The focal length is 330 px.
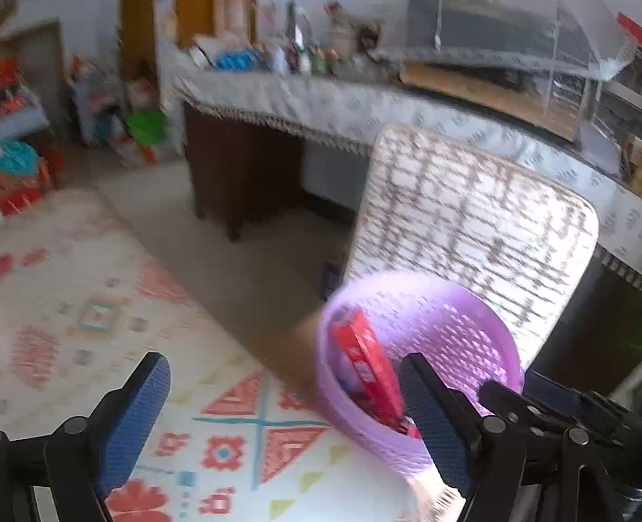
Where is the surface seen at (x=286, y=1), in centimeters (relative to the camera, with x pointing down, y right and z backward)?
(-138.8, -14.2, -134.7)

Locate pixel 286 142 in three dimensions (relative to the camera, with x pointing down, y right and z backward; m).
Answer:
(-0.626, -0.176, -1.656)

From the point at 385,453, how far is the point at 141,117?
3187 millimetres

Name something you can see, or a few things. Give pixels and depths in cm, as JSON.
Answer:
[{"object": "patterned tablecloth", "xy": [208, 446], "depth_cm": 21.1}]

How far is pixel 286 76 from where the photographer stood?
980 millimetres

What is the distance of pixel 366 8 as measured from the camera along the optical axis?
113.3 cm

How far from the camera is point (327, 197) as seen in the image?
187.6 cm

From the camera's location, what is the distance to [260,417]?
237 mm

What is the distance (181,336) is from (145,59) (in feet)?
12.28

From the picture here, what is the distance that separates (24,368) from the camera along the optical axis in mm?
223

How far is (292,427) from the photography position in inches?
9.19

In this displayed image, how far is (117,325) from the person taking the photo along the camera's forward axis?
0.29 meters

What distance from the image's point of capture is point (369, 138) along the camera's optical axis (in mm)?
892

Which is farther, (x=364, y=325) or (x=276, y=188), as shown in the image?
(x=276, y=188)

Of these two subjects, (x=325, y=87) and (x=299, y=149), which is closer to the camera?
(x=325, y=87)

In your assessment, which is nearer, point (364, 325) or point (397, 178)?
point (364, 325)

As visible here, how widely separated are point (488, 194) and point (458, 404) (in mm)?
465

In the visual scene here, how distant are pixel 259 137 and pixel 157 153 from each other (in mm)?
1724
